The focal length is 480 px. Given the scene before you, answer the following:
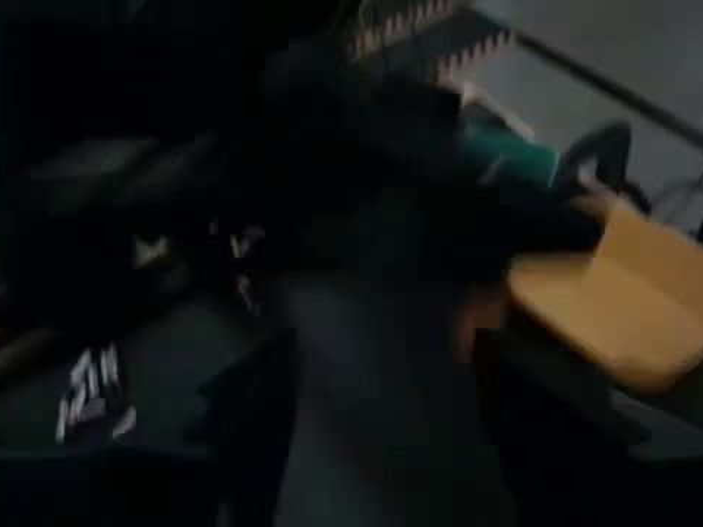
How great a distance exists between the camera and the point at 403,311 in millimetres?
449

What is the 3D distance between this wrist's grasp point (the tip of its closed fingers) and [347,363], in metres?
0.328

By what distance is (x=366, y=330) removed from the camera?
0.447 meters

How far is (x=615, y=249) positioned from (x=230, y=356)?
0.367 m

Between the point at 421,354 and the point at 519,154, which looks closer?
the point at 421,354

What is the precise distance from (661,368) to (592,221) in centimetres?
27.2

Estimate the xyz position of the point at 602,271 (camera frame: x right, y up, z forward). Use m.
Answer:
(0.218, -0.007, 0.416)

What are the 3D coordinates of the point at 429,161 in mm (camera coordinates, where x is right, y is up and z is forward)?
(18, 23, 108)

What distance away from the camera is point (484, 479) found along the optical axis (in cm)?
34.2

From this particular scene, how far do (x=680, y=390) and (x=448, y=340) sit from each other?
0.562ft

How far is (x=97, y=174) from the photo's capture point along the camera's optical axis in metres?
0.102

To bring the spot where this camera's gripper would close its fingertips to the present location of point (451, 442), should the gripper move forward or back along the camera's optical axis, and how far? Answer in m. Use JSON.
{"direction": "forward", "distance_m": 0.254}

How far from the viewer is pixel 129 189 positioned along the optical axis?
0.350 ft

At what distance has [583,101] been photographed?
6.159ft

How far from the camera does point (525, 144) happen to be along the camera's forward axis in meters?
0.466

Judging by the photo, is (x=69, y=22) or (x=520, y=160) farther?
(x=520, y=160)

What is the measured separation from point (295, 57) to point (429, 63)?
2450 mm

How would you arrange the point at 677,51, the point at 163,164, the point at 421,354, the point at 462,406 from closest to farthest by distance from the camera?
the point at 163,164 < the point at 462,406 < the point at 421,354 < the point at 677,51

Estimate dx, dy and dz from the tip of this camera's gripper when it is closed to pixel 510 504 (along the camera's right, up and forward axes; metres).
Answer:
(0.102, -0.148, 0.219)

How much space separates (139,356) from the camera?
0.495 metres

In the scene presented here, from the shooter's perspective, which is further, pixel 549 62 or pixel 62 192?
pixel 549 62

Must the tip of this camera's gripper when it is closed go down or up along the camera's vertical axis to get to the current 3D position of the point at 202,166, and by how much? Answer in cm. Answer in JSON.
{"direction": "up", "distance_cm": 4.2}

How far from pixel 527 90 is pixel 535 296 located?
6.089 feet

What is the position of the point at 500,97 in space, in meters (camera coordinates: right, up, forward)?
(0.630, 0.706, 2.028)

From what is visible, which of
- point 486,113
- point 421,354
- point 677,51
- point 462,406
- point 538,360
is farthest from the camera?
point 677,51

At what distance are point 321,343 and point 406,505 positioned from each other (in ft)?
0.529

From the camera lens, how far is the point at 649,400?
1.145 ft
